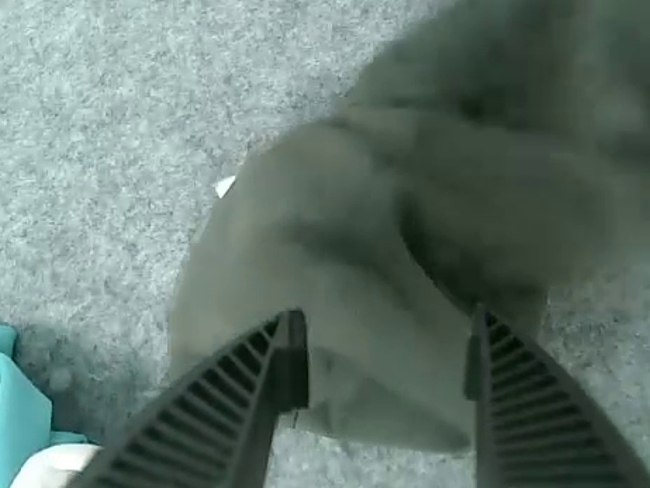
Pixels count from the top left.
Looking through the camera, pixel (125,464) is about 9 cm away.
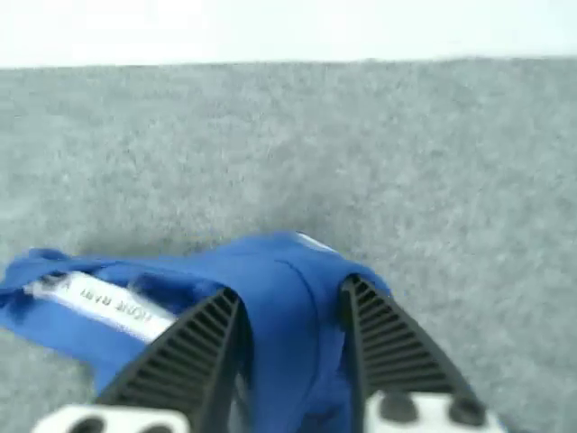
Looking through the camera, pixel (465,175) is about 30 cm away.
